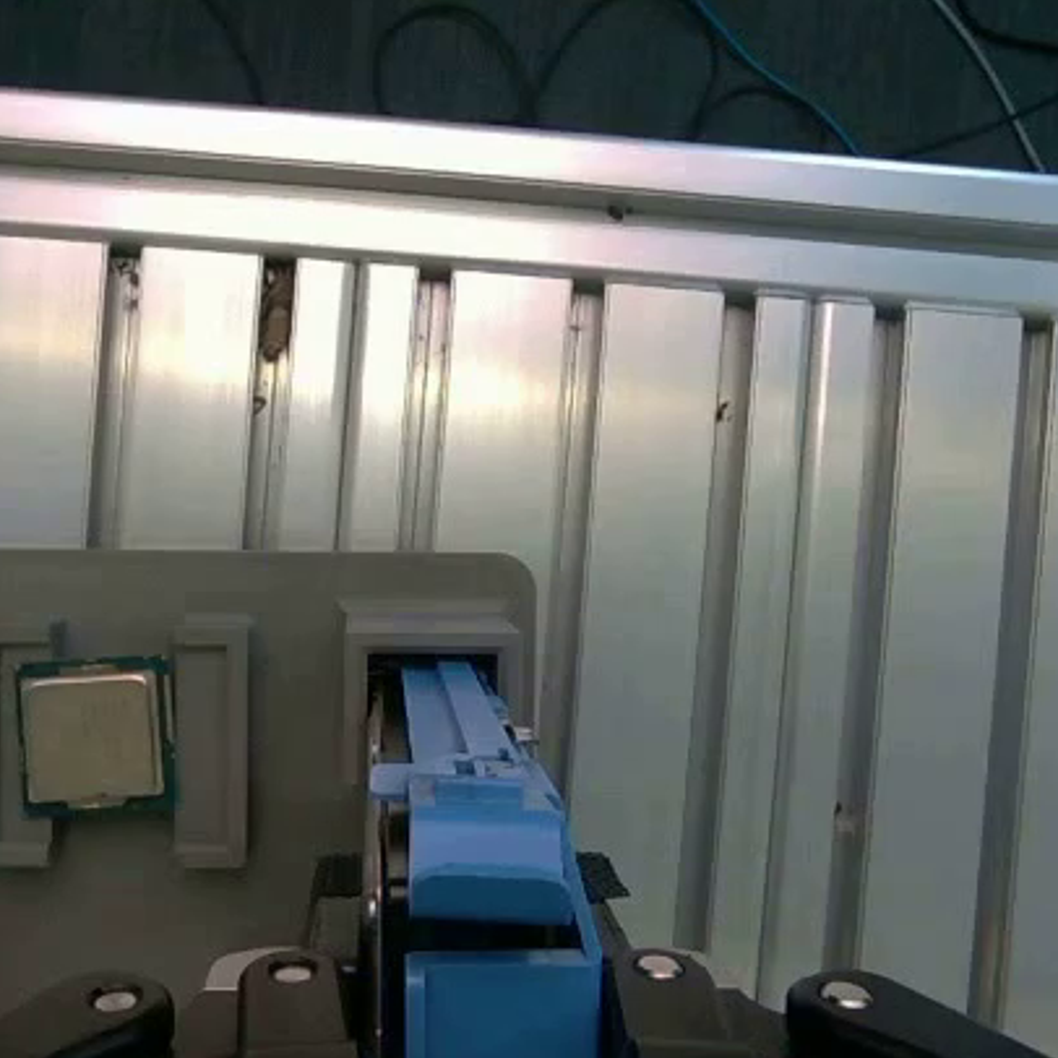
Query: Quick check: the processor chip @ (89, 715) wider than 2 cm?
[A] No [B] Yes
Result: [B] Yes
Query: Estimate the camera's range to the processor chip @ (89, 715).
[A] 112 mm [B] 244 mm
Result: [B] 244 mm
